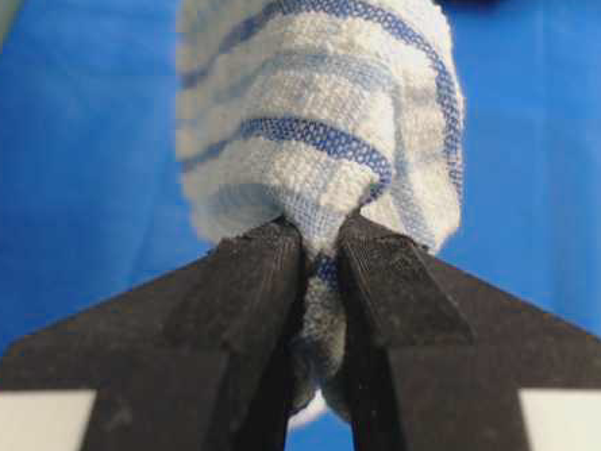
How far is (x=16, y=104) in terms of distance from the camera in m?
0.640

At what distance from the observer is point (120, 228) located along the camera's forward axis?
0.577 metres

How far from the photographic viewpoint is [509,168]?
0.612 m

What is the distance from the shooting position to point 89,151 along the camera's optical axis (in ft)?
2.020

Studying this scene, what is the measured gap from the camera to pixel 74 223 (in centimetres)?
58.0

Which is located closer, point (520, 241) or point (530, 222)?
point (520, 241)

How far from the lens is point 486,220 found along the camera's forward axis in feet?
1.916

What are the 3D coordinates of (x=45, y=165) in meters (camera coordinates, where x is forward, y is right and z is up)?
(0.607, -0.180, 0.042)

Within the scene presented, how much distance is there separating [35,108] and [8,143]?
0.122ft

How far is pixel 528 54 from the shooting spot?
0.676 metres

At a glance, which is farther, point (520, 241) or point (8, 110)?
point (8, 110)

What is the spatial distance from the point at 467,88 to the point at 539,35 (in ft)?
0.284

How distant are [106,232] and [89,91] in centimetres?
13.4

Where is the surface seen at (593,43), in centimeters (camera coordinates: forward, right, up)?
(68.3, 23.6, 14.6)

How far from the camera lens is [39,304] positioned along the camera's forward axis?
0.379 ft

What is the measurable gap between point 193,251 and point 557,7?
0.373 m

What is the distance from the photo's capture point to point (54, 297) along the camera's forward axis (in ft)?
0.394

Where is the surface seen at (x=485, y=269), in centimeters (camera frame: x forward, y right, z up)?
(56.0, 12.1, -2.9)

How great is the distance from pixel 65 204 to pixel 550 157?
0.344 m

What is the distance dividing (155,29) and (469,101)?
0.841 feet
